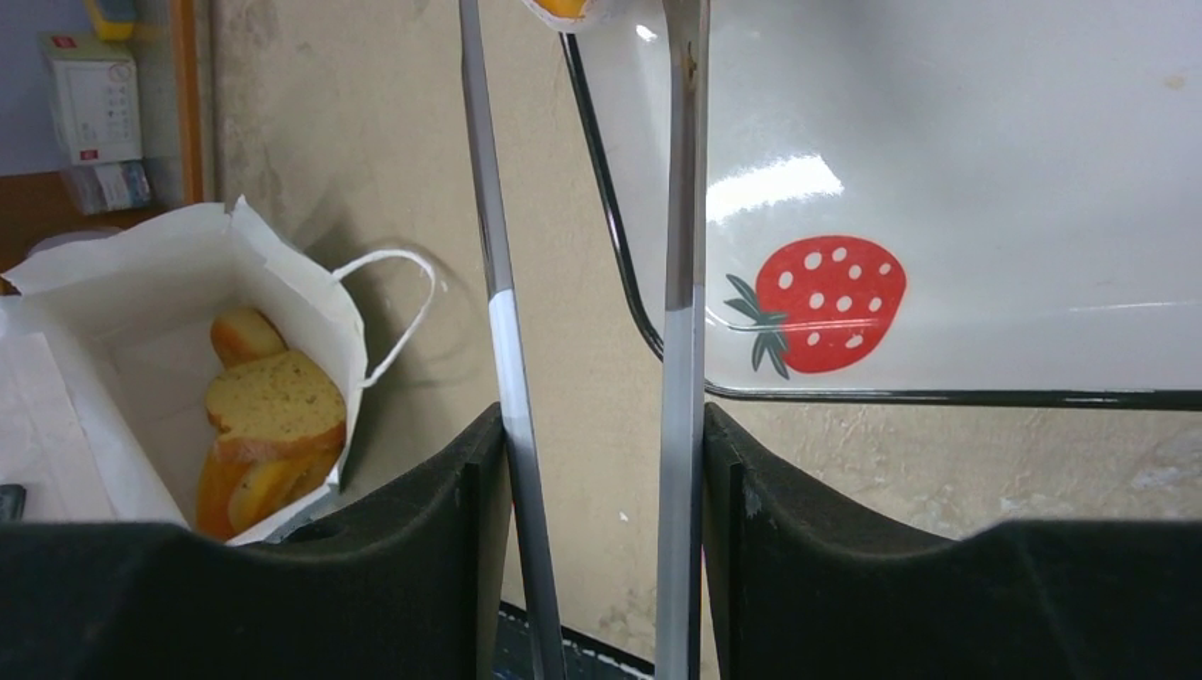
Prompt: How far should the jaws open to grab the loaf at pixel (272,400) (centimetres)? Number only.
Response: 7.9

Prompt: How far is the paper bag at pixel (122,298) from where the picture was taken (centimetres)? Number only.
Response: 39.5

Prompt: How much distance separates the camera from the loaf at pixel (272,400) (centimetres)? Number only.
Response: 46.3

